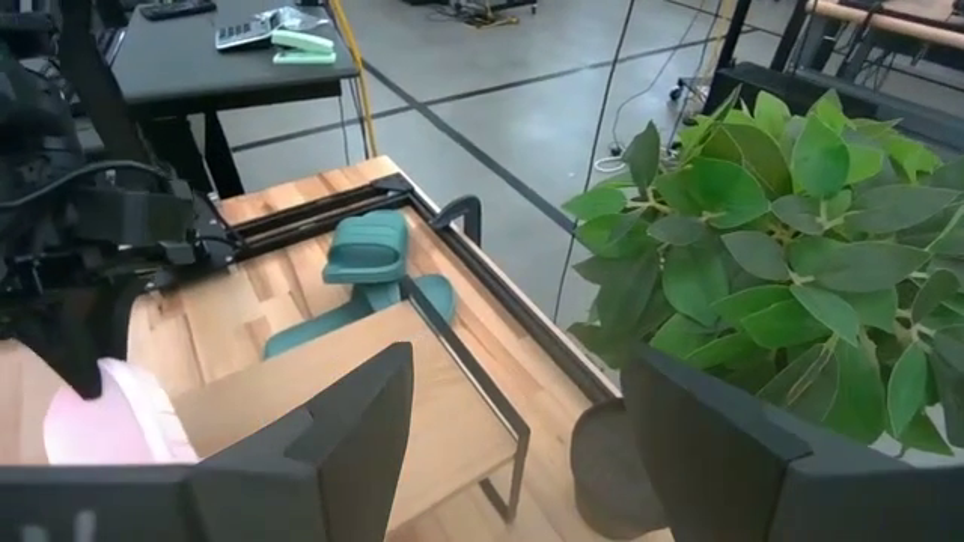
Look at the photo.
Would a small pan to the right move the plant closer to the edge of the picture? Return JSON.
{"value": "no"}
If the pink slide were stacked directly on top of the plant, which way would the pink slide have to shift sideways in the image: left or right? Return JSON.
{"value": "right"}
Sorting the image centre and the pink slide by x descending, which comes first, the centre or the object? Return JSON.
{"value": "the centre"}
If a grayscale depth render shows close things white and distant things black, which would be blacker, the pink slide or the plant? Return JSON.
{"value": "the pink slide"}
Moving straight at a fixed speed, which of the pink slide or the plant would take the camera more seconds to touch? Return JSON.
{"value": "the pink slide"}
